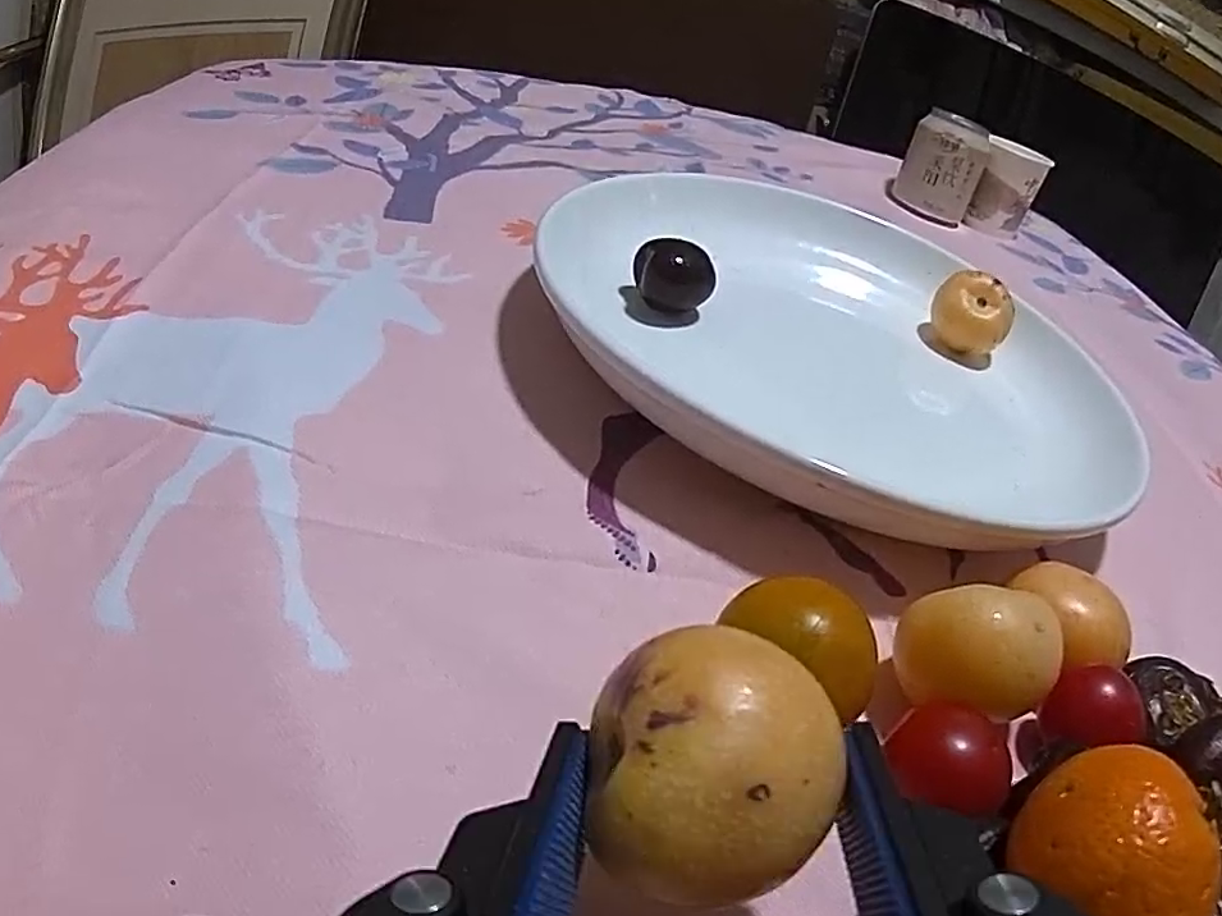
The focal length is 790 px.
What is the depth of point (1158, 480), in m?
0.354
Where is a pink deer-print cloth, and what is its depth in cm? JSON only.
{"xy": [149, 683], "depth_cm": 13.0}
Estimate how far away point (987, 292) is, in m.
0.344
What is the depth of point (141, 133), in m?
0.325
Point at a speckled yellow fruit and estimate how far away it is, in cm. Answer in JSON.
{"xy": [718, 766], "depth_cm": 10.0}
